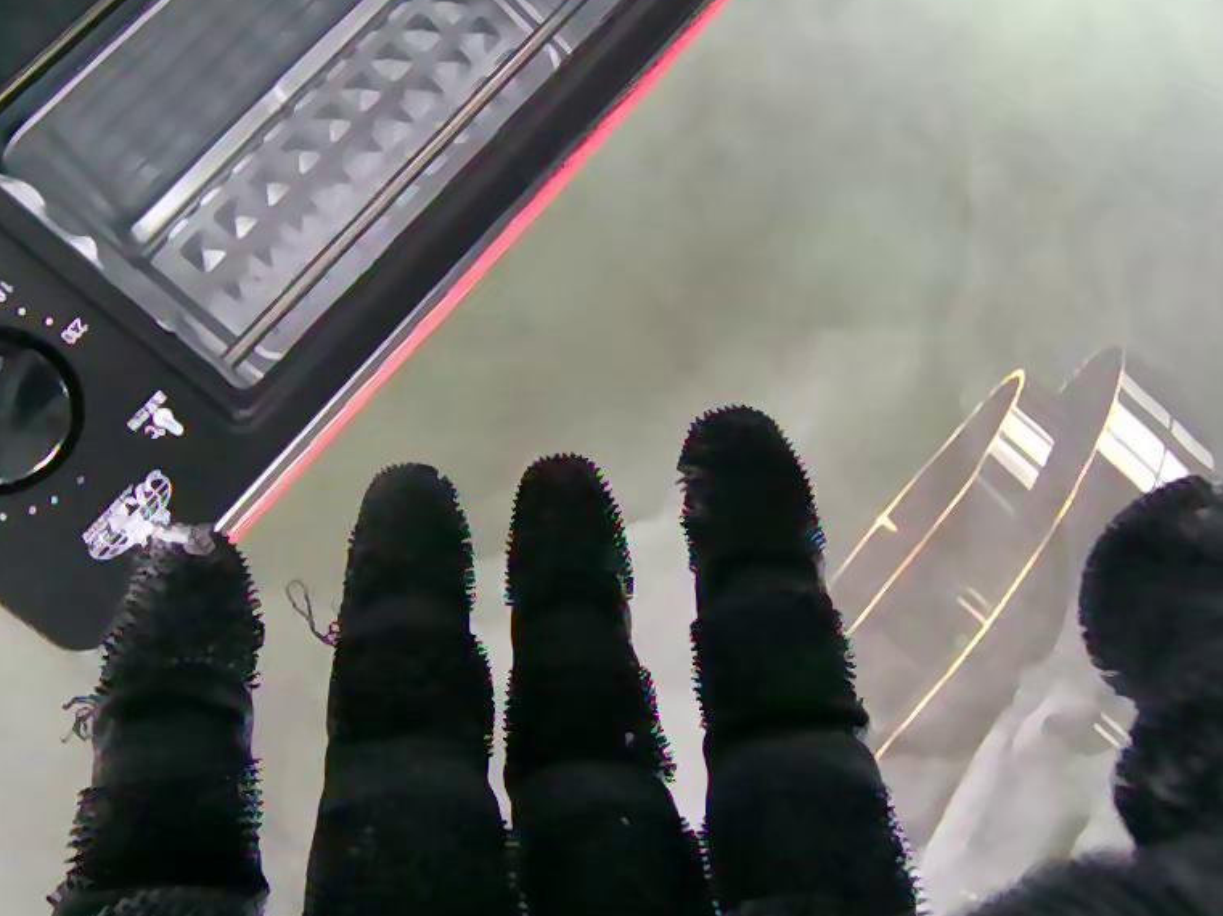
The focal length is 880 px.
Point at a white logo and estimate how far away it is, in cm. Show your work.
Pixel: (137, 515)
Edge pixels: (91, 555), (171, 484)
Size in the image = sqrt((171 - 91)**2 + (555 - 484)**2) = 107 px
Physical size ~ 2.5 cm
Distance from the camera = focal length * physical size / size in the image = 880 * 2.5 / 107 = 20.6 cm
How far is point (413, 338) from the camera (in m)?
0.250
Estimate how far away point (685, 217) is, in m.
0.729
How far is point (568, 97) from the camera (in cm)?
25.6
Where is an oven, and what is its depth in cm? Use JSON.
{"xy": [87, 273], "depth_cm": 22.4}
